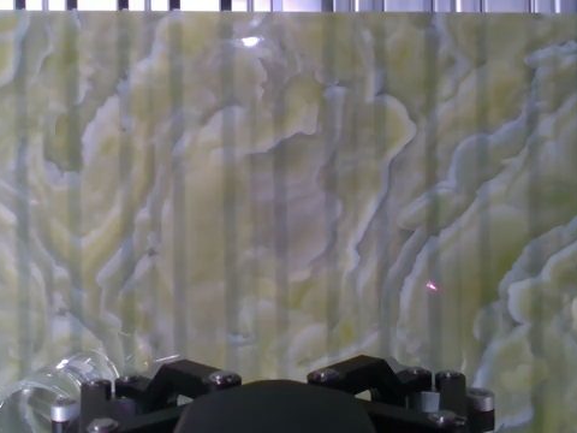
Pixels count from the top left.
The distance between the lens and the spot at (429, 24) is 426 mm.
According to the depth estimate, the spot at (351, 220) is 425 mm from the camera.
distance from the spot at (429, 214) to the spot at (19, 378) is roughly 342 mm
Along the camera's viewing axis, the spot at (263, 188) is 423 mm out.
